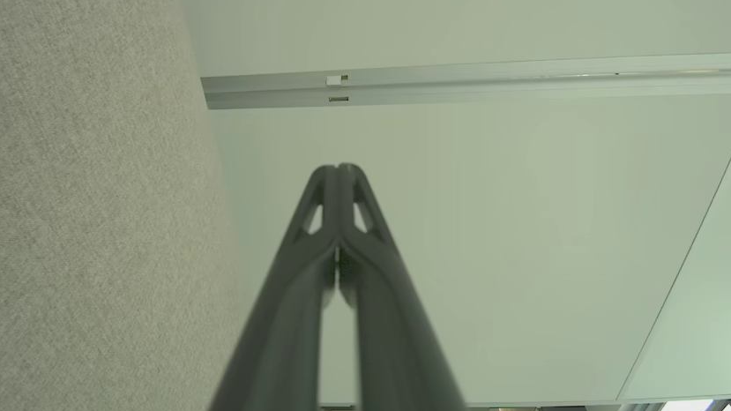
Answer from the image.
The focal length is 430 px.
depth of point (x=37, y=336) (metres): 0.19
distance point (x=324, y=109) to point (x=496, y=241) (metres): 0.47
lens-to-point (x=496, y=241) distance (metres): 0.95
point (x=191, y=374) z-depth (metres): 0.35
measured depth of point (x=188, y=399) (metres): 0.35
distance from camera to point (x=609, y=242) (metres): 0.97
